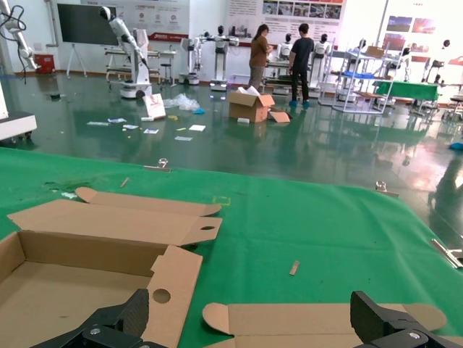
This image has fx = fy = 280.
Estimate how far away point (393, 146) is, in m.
3.664
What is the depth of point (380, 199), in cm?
67.5
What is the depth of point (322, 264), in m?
0.464
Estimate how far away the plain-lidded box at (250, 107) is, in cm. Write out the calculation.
Real span ≈ 60.2 cm
Edges: (229, 106), (268, 109)
Span in the image = √((268 − 229)² + (109 − 106)²) = 39 px
Depth = focal length × real span / span in the image = 280 × 60.2 / 39 = 432.2 cm
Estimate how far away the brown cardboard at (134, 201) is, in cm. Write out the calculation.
Real span ≈ 29.5 cm
Edges: (76, 194), (216, 212)
Span in the image = √((216 − 76)² + (212 − 194)²) = 141 px
Depth = focal length × real span / span in the image = 280 × 29.5 / 141 = 58.6 cm
